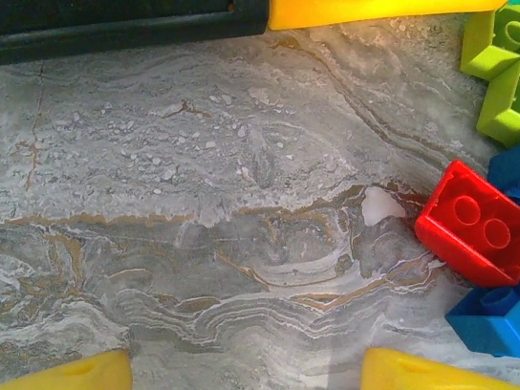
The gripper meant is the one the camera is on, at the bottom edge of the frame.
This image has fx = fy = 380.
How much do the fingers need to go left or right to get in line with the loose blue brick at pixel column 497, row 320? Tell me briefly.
Looks like 9.6 centimeters right.
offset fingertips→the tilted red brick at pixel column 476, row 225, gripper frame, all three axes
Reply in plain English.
9.7 centimeters right, 0.6 centimeters up and 7.4 centimeters forward in the hand's frame.
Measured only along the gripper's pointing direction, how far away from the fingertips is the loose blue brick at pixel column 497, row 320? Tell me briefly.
4.4 centimeters from the fingertips.
